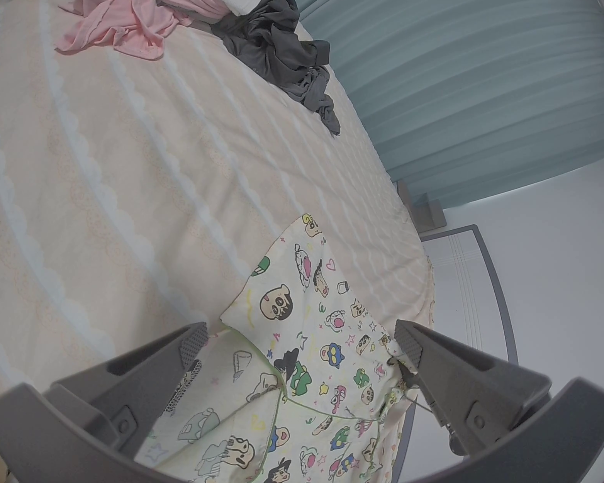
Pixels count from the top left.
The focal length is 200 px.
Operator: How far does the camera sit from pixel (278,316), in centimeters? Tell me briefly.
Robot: 24.1 cm from the camera.
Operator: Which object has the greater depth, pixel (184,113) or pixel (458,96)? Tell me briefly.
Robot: Pixel (458,96), by depth.
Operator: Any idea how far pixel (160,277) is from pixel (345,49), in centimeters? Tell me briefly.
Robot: 146.5 cm
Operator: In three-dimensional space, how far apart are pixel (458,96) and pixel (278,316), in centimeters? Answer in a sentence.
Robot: It comes to 151.6 cm.
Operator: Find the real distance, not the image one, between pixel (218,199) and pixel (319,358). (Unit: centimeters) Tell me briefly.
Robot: approx 26.8 cm
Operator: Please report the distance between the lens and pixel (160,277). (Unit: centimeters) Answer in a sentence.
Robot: I'd estimate 15.3 cm.
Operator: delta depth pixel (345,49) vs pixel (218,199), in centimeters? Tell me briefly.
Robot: 67.2 cm.
